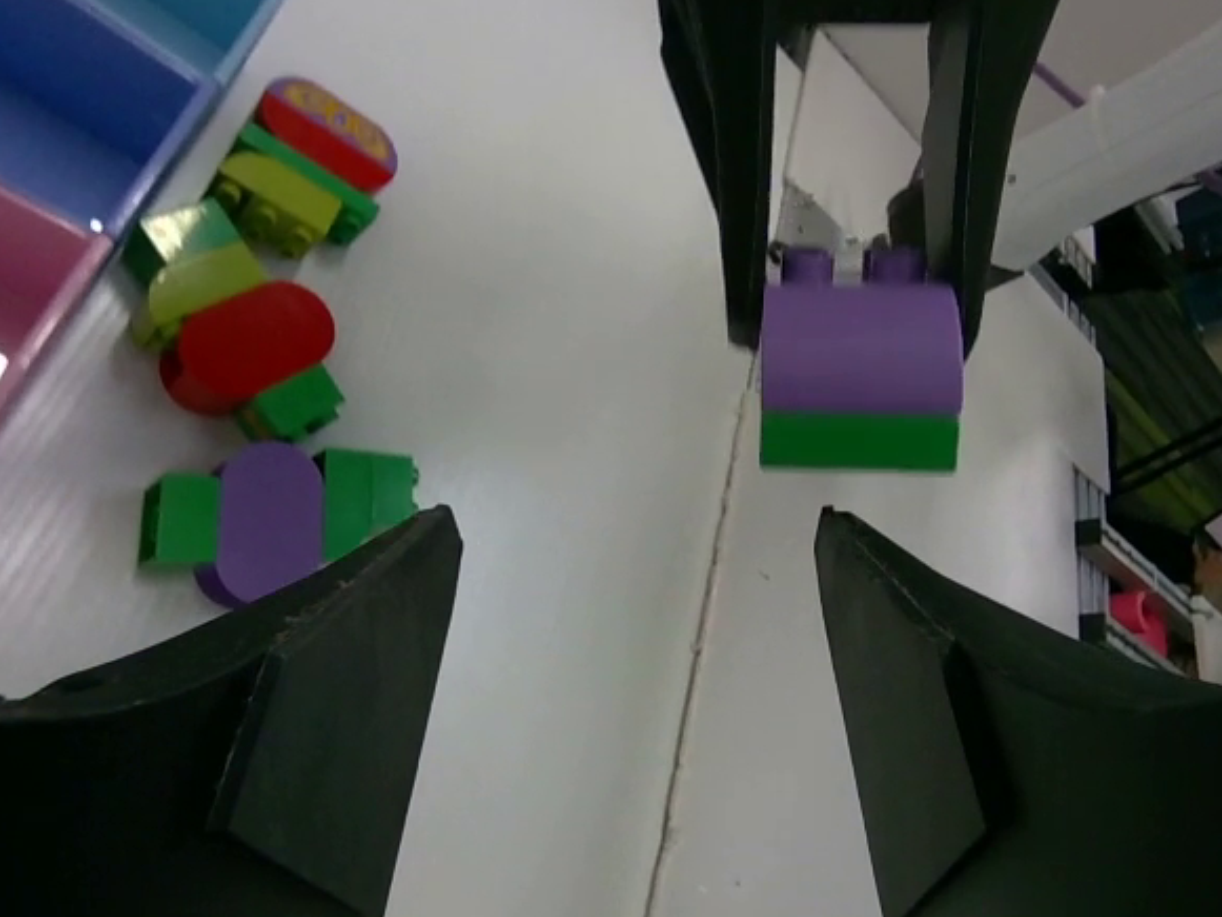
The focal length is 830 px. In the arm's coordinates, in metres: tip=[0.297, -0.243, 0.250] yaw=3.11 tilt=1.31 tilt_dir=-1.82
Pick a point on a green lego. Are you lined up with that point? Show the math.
Green lego: at (796, 438)
Spot straight below the gripper: (259, 644)
Error right in the picture ≈ 0.008 m
Error up in the picture ≈ 0.010 m
Picture right, in the arm's axes = (cos(yaw), sin(yaw)) = (cos(3.11), sin(3.11)) = (-1.000, 0.032)
Picture up, in the arm's axes = (-sin(yaw), cos(yaw)) = (-0.032, -1.000)
Move = error right * picture right + error up * picture up = 0.008 * (-1.000, 0.032) + 0.010 * (-0.032, -1.000) = (-0.008, -0.010) m
Target = tip + move = (0.297, -0.243) + (-0.008, -0.010) = (0.289, -0.253) m
Distance to move = sqrt((-0.008)^2 + (-0.010)^2) = 0.013 m
Lined up (within 0.02 m)? 0.013 < 0.02, so yes
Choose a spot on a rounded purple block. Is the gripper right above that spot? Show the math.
Rounded purple block: at (842, 348)
Spot straight below the gripper: (259, 644)
Error right in the picture ≈ 0.009 m
Error up in the picture ≈ 0.023 m
Picture right, in the arm's axes = (cos(yaw), sin(yaw)) = (cos(3.11), sin(3.11)) = (-1.000, 0.032)
Picture up, in the arm's axes = (-sin(yaw), cos(yaw)) = (-0.032, -1.000)
Move = error right * picture right + error up * picture up = 0.009 * (-1.000, 0.032) + 0.023 * (-0.032, -1.000) = (-0.010, -0.023) m
Target = tip + move = (0.297, -0.243) + (-0.010, -0.023) = (0.287, -0.266) m
Distance to move = sqrt((-0.010)^2 + (-0.023)^2) = 0.025 m
Lined up (within 0.02 m)? 0.025 >= 0.02, so no
